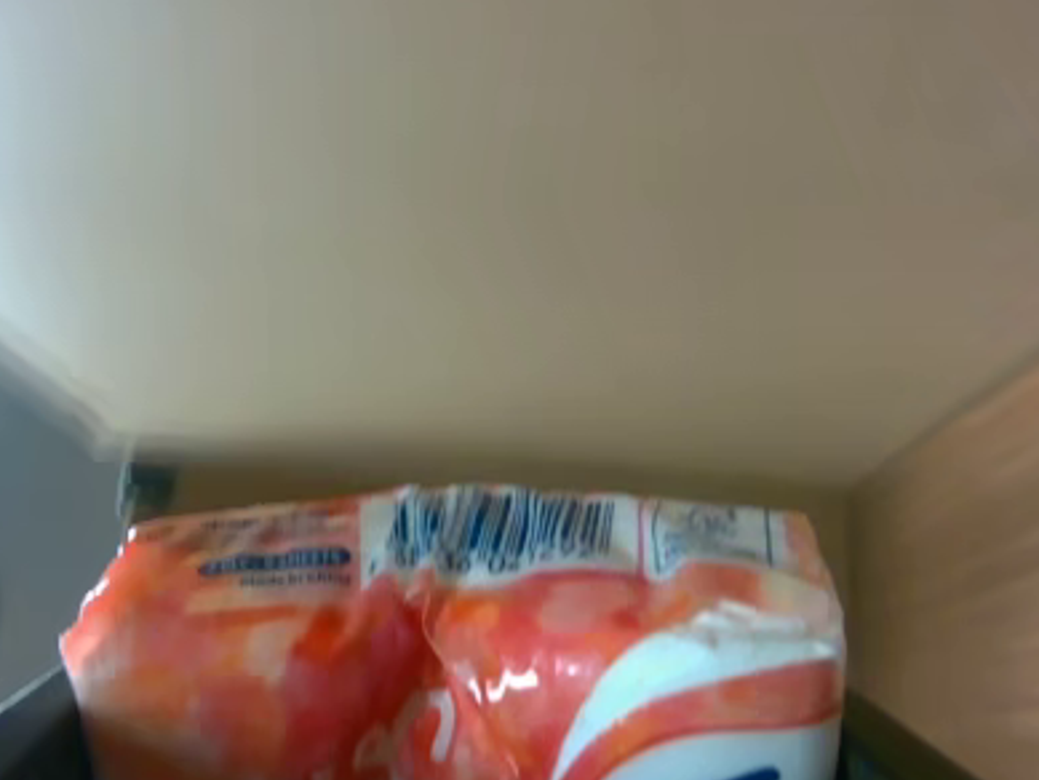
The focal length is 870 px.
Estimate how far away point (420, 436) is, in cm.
88.0
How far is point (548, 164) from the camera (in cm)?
39.2
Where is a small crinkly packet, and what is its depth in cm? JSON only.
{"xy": [466, 653], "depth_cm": 7.4}
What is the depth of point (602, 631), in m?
0.071
